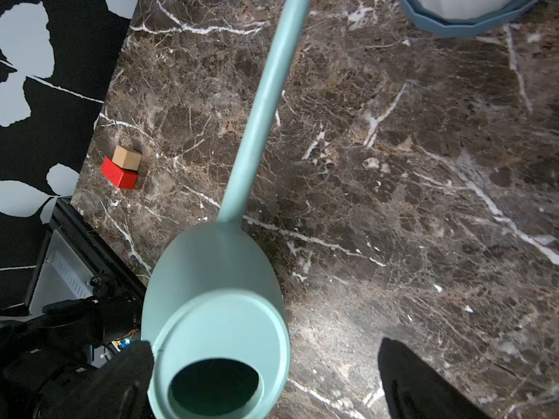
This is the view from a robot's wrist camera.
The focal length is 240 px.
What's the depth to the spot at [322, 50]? Somewhere near 11.7 in.
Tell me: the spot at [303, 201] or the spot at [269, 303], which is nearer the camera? That's the spot at [269, 303].
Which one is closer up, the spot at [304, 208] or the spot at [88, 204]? The spot at [304, 208], by the look of it.
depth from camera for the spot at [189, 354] 4.7 in or so.
